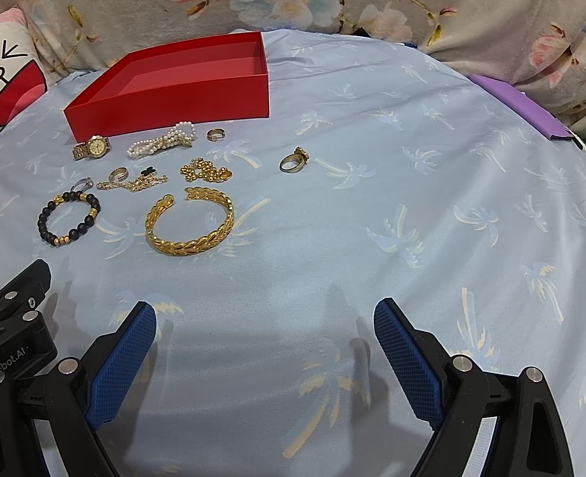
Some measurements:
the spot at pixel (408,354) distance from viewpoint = 8.5 centimetres
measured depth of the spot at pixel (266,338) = 13.4 centimetres
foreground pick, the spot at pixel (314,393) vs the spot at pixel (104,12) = the spot at pixel (314,393)
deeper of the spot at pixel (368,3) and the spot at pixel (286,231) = the spot at pixel (368,3)
